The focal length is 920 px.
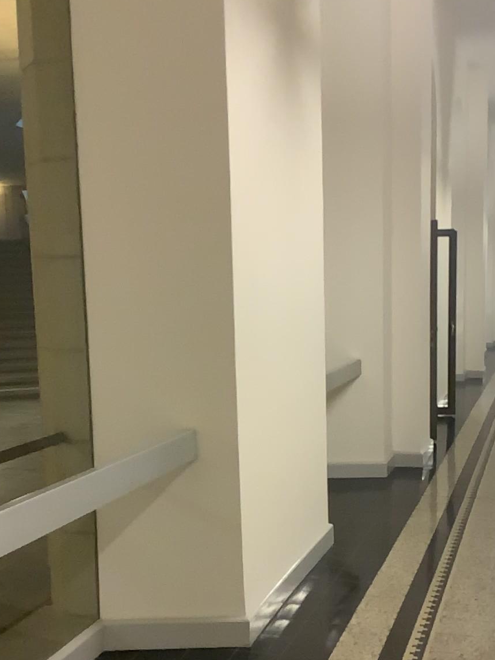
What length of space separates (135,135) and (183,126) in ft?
0.64

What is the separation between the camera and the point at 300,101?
496 cm

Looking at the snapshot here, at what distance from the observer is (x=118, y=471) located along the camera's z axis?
3.14 meters

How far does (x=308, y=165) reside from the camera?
506 cm

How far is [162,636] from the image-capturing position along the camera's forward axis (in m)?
3.90

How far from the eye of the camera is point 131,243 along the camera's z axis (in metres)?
3.84

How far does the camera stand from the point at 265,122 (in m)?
4.34

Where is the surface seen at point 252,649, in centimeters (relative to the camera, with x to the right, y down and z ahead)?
(2, 135, 381)

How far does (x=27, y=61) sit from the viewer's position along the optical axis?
3.89 metres

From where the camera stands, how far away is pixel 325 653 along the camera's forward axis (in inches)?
147

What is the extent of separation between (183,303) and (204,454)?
65cm

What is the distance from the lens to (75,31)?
150 inches

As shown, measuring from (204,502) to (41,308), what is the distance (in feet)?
3.60

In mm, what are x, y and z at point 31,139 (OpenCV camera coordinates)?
(-892, -786, 3925)

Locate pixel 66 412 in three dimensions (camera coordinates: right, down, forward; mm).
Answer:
(-784, 357, 4006)
